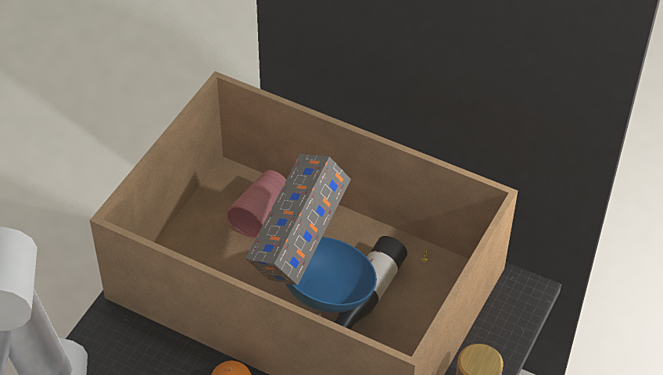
Determine whether the cup at [256, 204] is positioned at a distance of less than 5.7 m from the camera. Write 1 for yes and 0 for no.
1
Is the bowl at [335, 278] at less than 2 m from the camera? Write 1 for yes and 0 for no.
0
How far into the scene is the spot at pixel [498, 367], counting from the camera, in meters? Number only.
2.23
how much further back is the spot at pixel [178, 4] compared to the box at [298, 219]
[meters] Number only.
1.61
